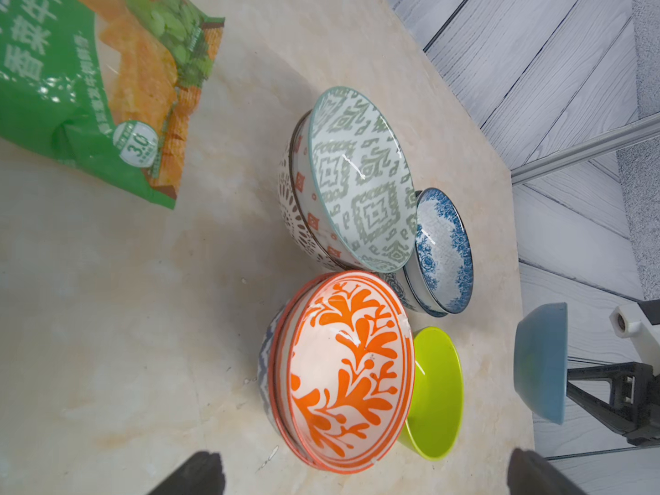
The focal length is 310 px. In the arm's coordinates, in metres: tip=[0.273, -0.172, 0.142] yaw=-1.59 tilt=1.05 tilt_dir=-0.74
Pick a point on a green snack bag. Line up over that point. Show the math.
Green snack bag: at (78, 76)
Where the gripper would land: (186, 413)
Offset right in the picture ~ -0.075 m
Offset up in the picture ~ 0.139 m
Picture right, in the arm's axes = (cos(yaw), sin(yaw)) = (cos(-1.59), sin(-1.59)) = (-0.019, -1.000)
Picture up, in the arm's axes = (-sin(yaw), cos(yaw)) = (1.000, -0.019)
Move = offset right * picture right + offset up * picture up = -0.075 * (-0.019, -1.000) + 0.139 * (1.000, -0.019) = (0.140, 0.072) m
New position = tip + move = (0.273, -0.172) + (0.140, 0.072) = (0.413, -0.100) m
Length of the move = sqrt(0.140**2 + 0.072**2) = 0.157 m
Lined up before moving (within 0.02 m)? 0.157 >= 0.02, so no
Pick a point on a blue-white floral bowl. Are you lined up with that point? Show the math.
Blue-white floral bowl: at (443, 249)
Where the gripper would land: (186, 413)
Offset right in the picture ~ 0.227 m
Offset up in the picture ~ 0.138 m
Picture right, in the arm's axes = (cos(yaw), sin(yaw)) = (cos(-1.59), sin(-1.59)) = (-0.019, -1.000)
Picture up, in the arm's axes = (-sin(yaw), cos(yaw)) = (1.000, -0.019)
Move = offset right * picture right + offset up * picture up = 0.227 * (-0.019, -1.000) + 0.138 * (1.000, -0.019) = (0.134, -0.230) m
New position = tip + move = (0.273, -0.172) + (0.134, -0.230) = (0.407, -0.402) m
Length of the move = sqrt(0.134**2 + (-0.230)**2) = 0.266 m
Lined up (within 0.02 m)? 0.266 >= 0.02, so no
